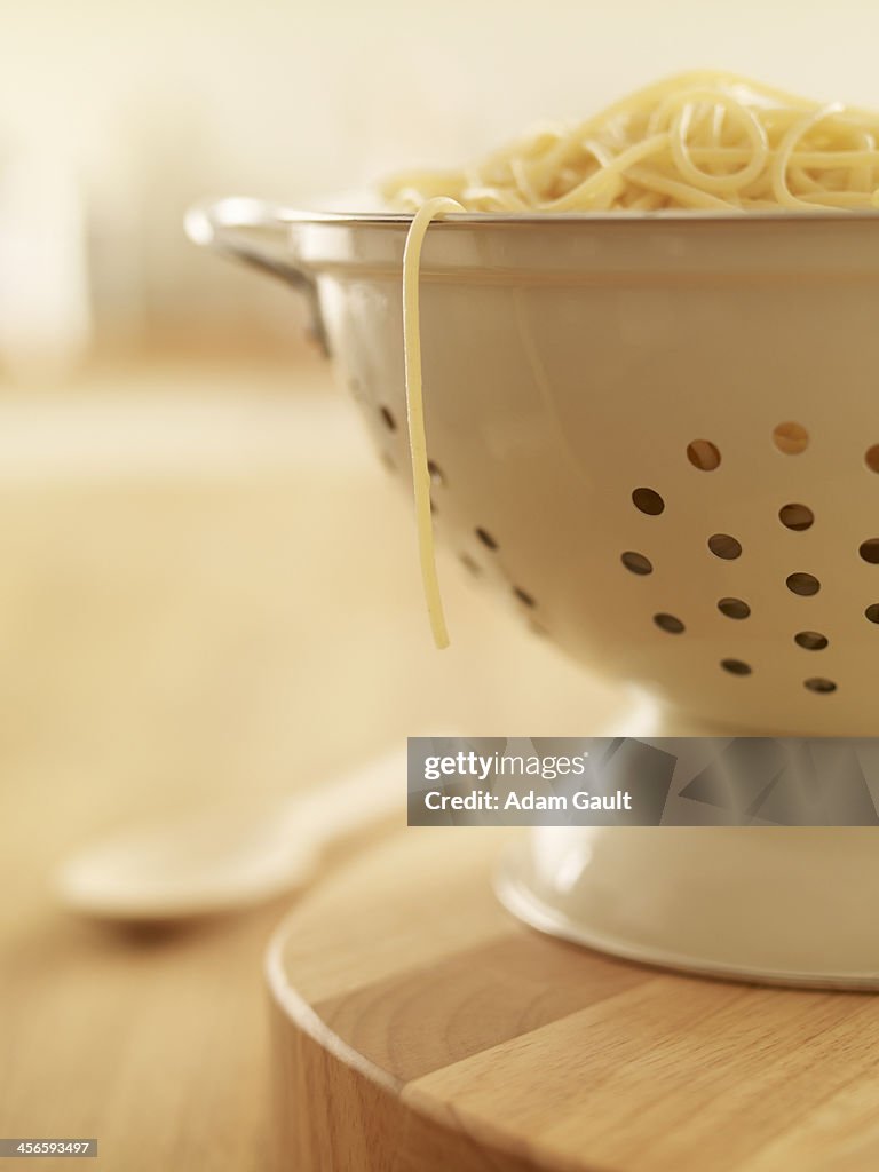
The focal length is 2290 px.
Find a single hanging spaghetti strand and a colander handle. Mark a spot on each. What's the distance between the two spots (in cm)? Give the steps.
Single hanging spaghetti strand: at (418, 406), depth ≈ 48.4 cm
Colander handle: at (255, 245), depth ≈ 61.4 cm
Offset in the image plane ≈ 7.0 cm
Depth offset = 61.4 - 48.4 = 13.0 cm
Straight-line distance = √(offset in the image plane² + depth offset²) = √(7.0² + 13.0²) = 14.8 cm
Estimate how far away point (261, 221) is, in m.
0.56
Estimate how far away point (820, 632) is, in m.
0.51
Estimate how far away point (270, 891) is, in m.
0.70
